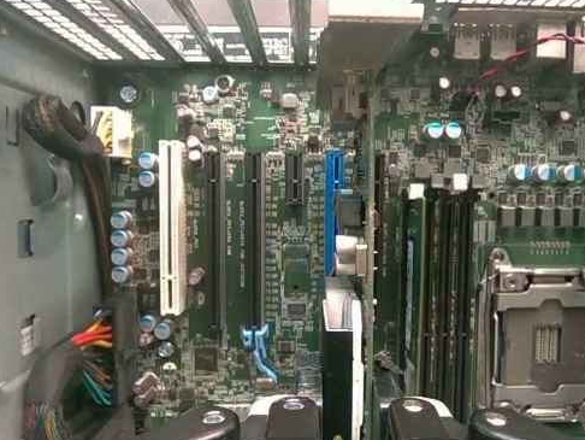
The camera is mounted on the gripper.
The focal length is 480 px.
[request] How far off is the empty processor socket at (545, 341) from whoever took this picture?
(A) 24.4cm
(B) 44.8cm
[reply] A
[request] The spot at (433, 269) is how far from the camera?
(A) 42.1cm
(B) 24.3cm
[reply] B
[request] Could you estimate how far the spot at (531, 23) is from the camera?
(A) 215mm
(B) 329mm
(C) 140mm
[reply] A
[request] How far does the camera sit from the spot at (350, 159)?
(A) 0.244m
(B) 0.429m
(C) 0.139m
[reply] A
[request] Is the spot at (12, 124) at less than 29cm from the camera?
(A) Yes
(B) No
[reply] A
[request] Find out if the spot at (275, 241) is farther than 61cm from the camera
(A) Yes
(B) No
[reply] B
